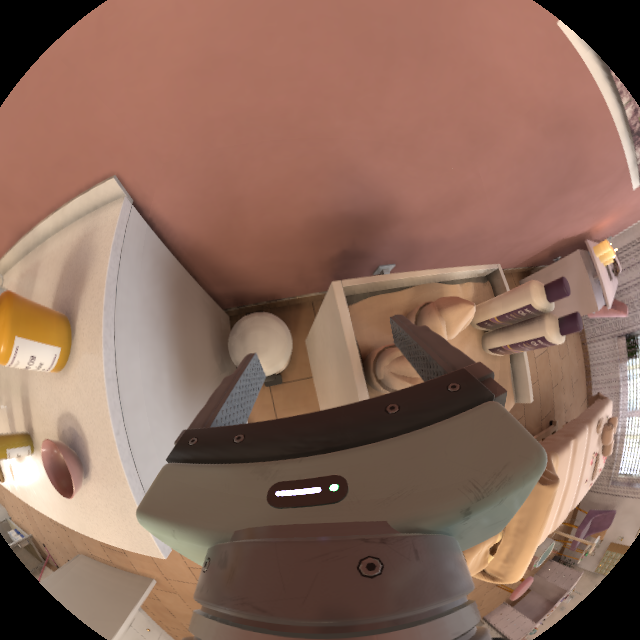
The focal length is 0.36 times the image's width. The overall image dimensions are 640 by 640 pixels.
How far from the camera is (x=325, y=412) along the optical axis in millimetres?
71

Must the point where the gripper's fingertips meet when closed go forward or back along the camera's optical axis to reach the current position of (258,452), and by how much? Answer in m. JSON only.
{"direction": "back", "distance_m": 0.125}

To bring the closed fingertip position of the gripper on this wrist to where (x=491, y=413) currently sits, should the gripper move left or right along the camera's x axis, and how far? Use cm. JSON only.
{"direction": "right", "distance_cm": 4.0}

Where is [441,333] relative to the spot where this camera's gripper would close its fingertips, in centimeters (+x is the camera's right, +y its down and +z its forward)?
(20.2, 0.0, 17.2)

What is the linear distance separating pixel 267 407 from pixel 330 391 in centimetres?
56.4

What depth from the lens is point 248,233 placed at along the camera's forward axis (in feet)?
1.812

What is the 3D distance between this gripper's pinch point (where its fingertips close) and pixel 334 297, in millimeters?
240

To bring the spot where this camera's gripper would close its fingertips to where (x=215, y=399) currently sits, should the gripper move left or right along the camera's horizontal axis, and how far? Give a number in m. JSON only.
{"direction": "left", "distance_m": 0.065}

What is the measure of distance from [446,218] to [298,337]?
867 millimetres

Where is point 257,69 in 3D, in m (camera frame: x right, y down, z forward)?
(-0.082, -0.329, 0.167)

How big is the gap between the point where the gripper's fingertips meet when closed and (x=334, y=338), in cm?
29.2

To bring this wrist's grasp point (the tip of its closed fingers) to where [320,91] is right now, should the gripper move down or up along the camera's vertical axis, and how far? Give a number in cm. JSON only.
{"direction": "up", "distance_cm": 35.9}

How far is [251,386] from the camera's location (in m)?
0.157

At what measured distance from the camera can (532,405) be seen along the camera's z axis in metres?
1.275

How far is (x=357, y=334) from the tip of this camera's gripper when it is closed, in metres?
0.272

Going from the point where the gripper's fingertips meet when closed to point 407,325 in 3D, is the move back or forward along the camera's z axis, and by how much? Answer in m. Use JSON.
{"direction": "back", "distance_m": 0.037}

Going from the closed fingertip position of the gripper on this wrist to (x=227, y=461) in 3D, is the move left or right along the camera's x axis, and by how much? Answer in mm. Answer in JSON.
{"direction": "left", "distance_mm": 32}

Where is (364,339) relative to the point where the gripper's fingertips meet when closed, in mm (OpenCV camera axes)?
(83, 15, 263)

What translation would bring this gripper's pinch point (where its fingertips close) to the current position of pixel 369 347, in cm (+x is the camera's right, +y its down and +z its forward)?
(9.3, 3.1, 25.9)

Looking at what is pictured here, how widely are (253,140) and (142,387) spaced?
0.454 m
